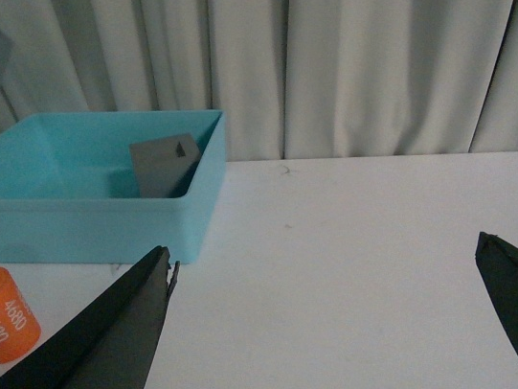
1. Does the hand have to go higher or lower in its camera image to point at the orange cylinder seen at [5, 329]?
down
2. Should the end effector go left or right so it's aligned with the orange cylinder seen at [5, 329]?
left
3. Tell me how much farther the gripper must advance to line up with the orange cylinder seen at [5, 329]. Measure in centimetres. Number only.
14.0
